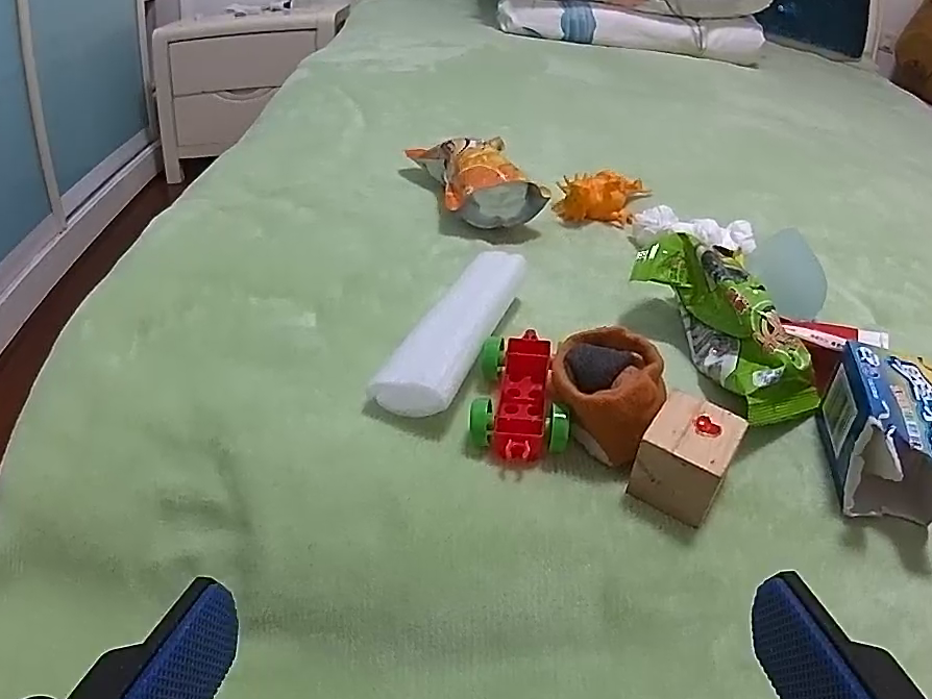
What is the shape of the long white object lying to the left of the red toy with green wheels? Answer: The long white object is cylindrical.
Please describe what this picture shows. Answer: The picture shows a gripper above a light green bedspread on which various items are scattered, including toys, crumpled packaging and a wooden cube.
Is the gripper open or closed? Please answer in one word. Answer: Open
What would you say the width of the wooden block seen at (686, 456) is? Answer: Approx. 0.035 m
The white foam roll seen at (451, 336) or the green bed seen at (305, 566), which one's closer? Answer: The green bed
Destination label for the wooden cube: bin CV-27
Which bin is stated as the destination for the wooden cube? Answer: The stated destination is bin CV-27.
